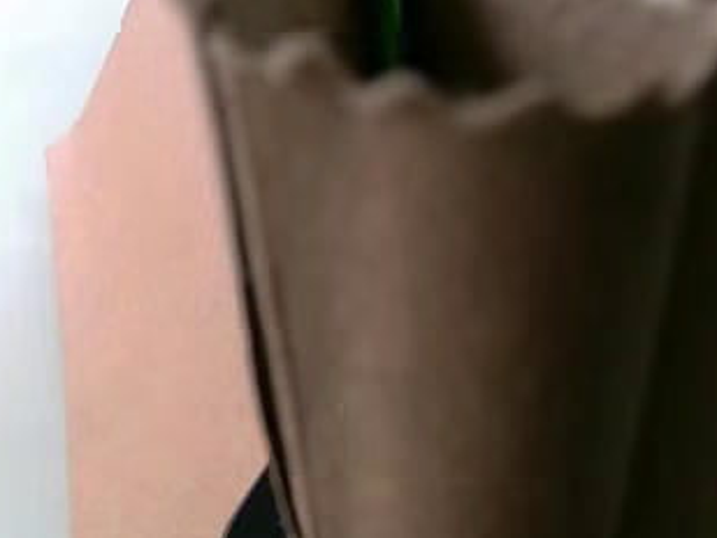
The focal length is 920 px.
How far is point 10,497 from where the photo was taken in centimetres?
17.2

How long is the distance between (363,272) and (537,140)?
1.0cm

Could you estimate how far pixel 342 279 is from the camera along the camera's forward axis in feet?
0.134

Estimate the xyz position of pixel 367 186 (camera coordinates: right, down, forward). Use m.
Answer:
(0.000, -0.003, 0.037)

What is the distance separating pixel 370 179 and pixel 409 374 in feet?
0.035

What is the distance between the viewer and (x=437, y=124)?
0.112 feet

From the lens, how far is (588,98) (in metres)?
0.047

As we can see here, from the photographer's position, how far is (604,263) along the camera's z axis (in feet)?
0.126

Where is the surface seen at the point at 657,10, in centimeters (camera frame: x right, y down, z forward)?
(1.4, -1.2, 4.2)

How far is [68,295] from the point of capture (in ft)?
0.651

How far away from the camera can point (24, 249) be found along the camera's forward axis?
0.682ft

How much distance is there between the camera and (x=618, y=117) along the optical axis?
0.112 feet

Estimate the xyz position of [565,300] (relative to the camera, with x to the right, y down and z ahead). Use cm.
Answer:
(0.9, 0.1, 3.9)

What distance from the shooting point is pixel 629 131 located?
3.5 centimetres
